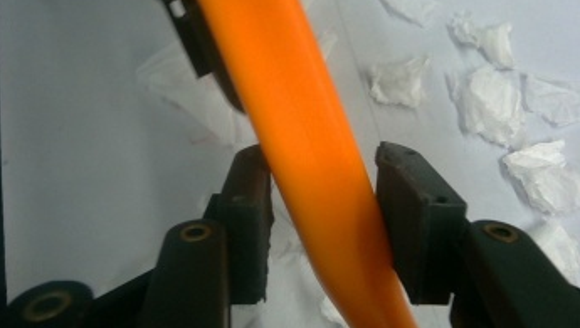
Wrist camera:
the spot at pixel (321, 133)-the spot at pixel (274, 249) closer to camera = the spot at pixel (321, 133)
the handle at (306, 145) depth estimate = 8 cm
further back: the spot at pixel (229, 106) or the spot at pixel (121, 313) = the spot at pixel (229, 106)
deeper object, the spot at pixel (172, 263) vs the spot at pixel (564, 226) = the spot at pixel (564, 226)
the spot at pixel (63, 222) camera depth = 18 cm
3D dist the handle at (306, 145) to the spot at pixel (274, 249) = 11 cm
